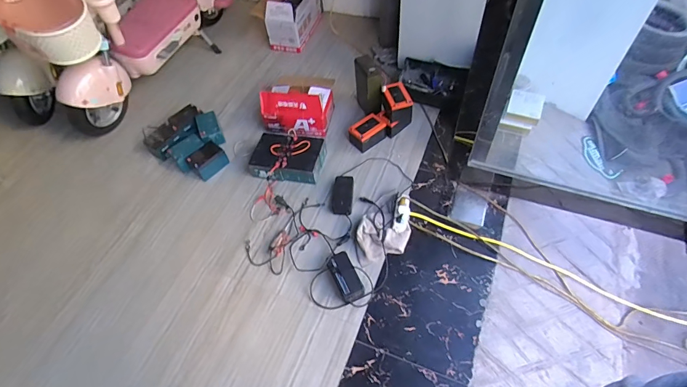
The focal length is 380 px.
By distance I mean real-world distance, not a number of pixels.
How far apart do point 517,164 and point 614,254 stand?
546 mm

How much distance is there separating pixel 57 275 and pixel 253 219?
773 millimetres

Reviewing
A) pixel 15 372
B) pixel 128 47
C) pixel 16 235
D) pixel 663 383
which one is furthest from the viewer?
pixel 128 47

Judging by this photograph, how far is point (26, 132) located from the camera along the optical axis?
1.907 metres

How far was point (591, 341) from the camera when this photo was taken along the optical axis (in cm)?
136.3

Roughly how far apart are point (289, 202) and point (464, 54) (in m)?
1.035

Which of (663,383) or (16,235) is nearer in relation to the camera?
(663,383)

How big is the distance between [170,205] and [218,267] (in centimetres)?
41.2

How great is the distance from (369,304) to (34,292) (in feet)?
4.139

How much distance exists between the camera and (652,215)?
1431mm

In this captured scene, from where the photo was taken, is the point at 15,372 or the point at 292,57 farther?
the point at 292,57

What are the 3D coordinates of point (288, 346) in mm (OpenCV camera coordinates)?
(-185, 512, 1272)

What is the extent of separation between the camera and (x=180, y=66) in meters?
2.152

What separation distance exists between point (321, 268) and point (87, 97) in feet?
4.265

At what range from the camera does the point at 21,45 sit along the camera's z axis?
1.425m

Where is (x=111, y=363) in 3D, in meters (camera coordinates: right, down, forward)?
(-0.776, 0.570, 1.267)

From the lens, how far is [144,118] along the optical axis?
79.40 inches

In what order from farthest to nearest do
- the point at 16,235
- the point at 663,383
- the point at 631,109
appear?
the point at 631,109 → the point at 16,235 → the point at 663,383

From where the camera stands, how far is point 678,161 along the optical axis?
1.787 metres

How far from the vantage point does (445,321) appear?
130.1 centimetres

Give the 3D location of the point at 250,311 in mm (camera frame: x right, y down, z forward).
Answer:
(-330, 420, 1347)

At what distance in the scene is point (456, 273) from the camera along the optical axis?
55.19 inches

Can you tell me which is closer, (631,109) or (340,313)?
(340,313)
